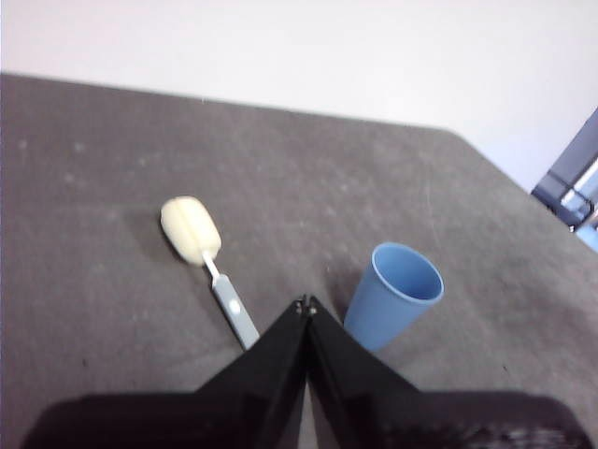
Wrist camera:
the point at x=476, y=376 camera distance - 52.0 cm.
depth offset the point at x=401, y=108 relative to the point at x=27, y=336 - 70.0 cm.
the point at x=452, y=291 camera range - 63.7 cm.
the point at x=334, y=110 or the point at x=304, y=21 farther away - The point at x=334, y=110.
estimated 3D distance, the point at x=476, y=376 to the point at x=304, y=21 - 65.8 cm.
